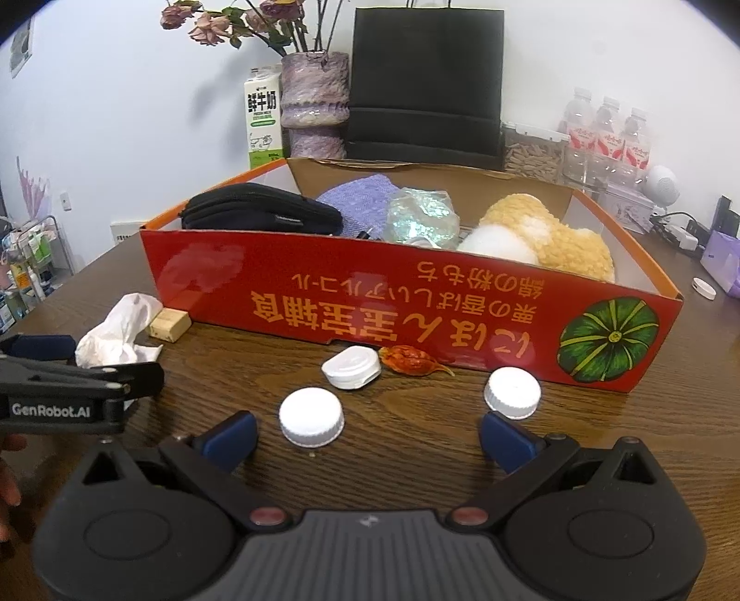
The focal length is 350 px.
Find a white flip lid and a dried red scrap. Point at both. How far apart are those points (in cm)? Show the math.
White flip lid: at (353, 367), depth ≈ 17.3 cm
Dried red scrap: at (410, 360), depth ≈ 18.0 cm
Difference in the image plane ≈ 3.0 cm
Depth difference = 18.0 - 17.3 = 0.7 cm
Straight-line distance = sqrt(difference in the image plane^2 + depth difference^2) = sqrt(3.0^2 + 0.7^2) = 3.1 cm
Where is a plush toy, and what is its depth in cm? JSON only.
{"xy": [533, 236], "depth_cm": 18.9}
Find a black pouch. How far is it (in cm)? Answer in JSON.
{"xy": [259, 212], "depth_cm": 20.0}
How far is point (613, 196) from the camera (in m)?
0.438
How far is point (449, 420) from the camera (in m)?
0.164
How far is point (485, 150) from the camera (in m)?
0.483
